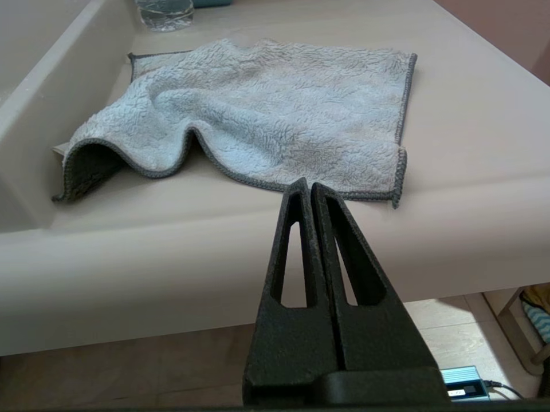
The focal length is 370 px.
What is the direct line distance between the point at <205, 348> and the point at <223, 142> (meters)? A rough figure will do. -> 0.82
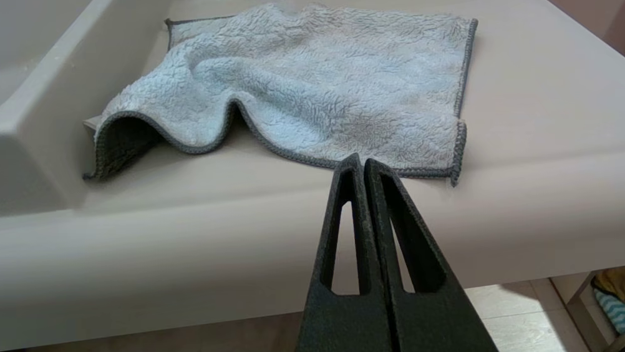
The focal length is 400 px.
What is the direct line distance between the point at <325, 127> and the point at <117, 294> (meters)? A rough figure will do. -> 0.15
